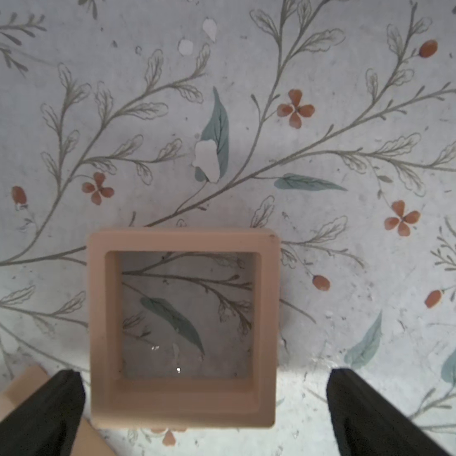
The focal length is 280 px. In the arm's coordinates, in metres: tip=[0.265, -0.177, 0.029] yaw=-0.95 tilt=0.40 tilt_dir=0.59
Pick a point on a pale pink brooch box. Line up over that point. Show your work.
Pale pink brooch box: pixel (182, 324)
Where the gripper would land: (212, 350)
Gap right in the image ≈ -0.012 m
Gap up in the image ≈ 0.010 m
Image right, in the arm's axes = (cos(yaw), sin(yaw)) = (cos(-0.95), sin(-0.95)) = (0.582, -0.813)
Image up, in the arm's axes = (-sin(yaw), cos(yaw)) = (0.813, 0.582)
Move = gap right · image right + gap up · image up = -0.012 · (0.582, -0.813) + 0.010 · (0.813, 0.582) = (0.001, 0.016) m
Target = tip + move = (0.265, -0.177) + (0.001, 0.016) = (0.266, -0.161) m
Length of the move = √(0.001² + 0.016²) = 0.016 m
Lined up to begin with (within 0.02 m)? 0.016 < 0.02, so yes
